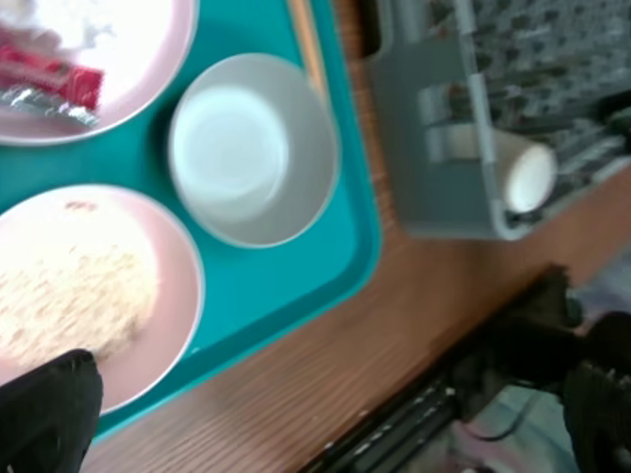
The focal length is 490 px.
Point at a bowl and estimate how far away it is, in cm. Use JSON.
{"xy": [254, 137], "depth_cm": 35.1}
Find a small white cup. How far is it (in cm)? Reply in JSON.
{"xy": [525, 164], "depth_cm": 38.8}
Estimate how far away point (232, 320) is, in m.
0.352
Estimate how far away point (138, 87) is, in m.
0.299
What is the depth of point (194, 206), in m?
0.320
